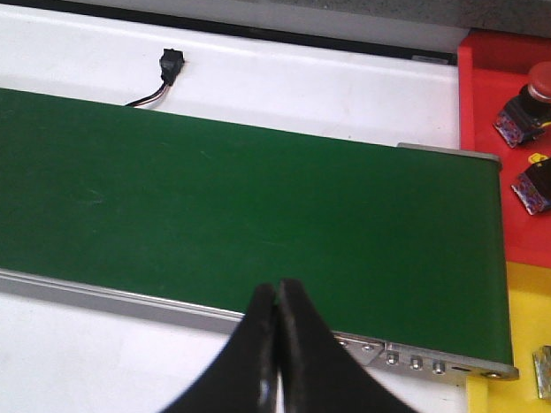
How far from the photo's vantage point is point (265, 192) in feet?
1.043

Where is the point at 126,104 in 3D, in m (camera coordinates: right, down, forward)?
(-0.150, -0.103, 0.441)

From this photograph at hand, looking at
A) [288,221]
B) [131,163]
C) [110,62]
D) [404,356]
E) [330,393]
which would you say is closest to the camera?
[330,393]

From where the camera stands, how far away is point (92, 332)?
1.111ft

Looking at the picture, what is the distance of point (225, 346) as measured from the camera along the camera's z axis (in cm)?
8.3

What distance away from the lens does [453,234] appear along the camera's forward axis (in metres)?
0.303

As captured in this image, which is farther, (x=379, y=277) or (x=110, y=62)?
(x=110, y=62)

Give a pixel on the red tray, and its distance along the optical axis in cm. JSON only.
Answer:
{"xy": [490, 110], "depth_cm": 43.9}

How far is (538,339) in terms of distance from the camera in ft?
1.097

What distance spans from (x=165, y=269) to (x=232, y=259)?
4.4 cm

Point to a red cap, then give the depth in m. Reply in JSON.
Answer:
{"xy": [544, 80], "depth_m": 0.358}

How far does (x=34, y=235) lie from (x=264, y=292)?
25.3cm

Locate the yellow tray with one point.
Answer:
(517, 348)

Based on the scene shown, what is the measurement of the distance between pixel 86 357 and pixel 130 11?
0.386m

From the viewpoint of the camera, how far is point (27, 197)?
12.40 inches

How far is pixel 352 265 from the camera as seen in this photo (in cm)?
29.2

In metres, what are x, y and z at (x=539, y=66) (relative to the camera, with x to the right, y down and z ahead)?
(0.219, -0.116, 0.364)

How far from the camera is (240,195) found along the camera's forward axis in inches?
12.47

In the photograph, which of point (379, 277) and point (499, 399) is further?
point (499, 399)

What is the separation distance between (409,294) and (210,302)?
127 mm
